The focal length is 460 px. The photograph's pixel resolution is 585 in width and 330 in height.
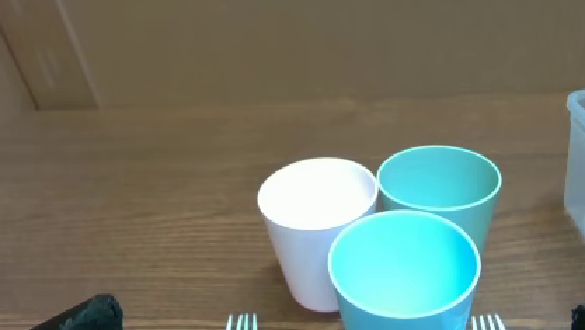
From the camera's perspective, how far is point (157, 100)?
672 millimetres

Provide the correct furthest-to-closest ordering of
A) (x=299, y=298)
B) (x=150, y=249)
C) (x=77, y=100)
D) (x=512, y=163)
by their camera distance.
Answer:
(x=77, y=100)
(x=512, y=163)
(x=150, y=249)
(x=299, y=298)

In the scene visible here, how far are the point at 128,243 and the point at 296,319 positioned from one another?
17.7cm

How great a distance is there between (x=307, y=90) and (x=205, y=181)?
8.40 inches

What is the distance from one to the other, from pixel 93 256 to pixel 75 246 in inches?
1.07

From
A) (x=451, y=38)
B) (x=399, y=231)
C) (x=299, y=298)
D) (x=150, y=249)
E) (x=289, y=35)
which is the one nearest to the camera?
(x=399, y=231)

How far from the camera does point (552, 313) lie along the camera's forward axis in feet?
0.906

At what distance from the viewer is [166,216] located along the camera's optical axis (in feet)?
1.429

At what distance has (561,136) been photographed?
457mm

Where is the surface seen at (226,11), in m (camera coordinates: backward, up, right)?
(-0.584, 0.193, -0.081)

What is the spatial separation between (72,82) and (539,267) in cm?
64.1

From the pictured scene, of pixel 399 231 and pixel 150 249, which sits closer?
pixel 399 231

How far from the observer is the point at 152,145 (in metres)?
0.571

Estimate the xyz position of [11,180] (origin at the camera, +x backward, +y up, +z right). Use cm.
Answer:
(-53.9, -1.7, -30.5)

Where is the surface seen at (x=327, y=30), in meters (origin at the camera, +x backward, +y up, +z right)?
(-0.572, 0.170, 0.045)

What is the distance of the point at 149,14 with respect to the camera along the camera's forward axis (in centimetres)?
60.5

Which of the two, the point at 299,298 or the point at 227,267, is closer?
the point at 299,298

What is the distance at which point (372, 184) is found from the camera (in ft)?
0.929

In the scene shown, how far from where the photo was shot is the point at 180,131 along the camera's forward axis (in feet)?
1.960

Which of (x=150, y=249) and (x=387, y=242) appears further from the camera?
(x=150, y=249)

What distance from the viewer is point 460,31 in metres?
0.541

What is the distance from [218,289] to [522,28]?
460 millimetres

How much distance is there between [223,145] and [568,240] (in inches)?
14.67
